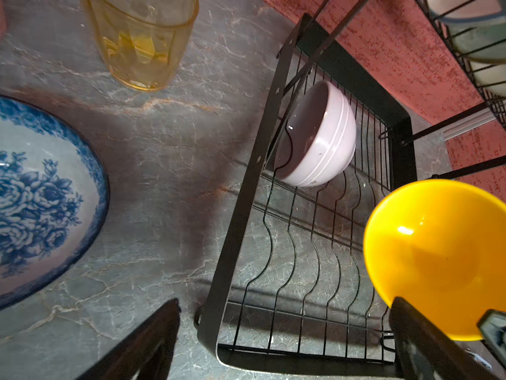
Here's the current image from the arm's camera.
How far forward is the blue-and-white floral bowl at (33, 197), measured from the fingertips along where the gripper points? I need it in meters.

0.078 m

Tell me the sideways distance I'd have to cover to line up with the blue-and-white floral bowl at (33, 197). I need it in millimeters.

183 mm left

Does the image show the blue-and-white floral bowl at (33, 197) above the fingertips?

yes

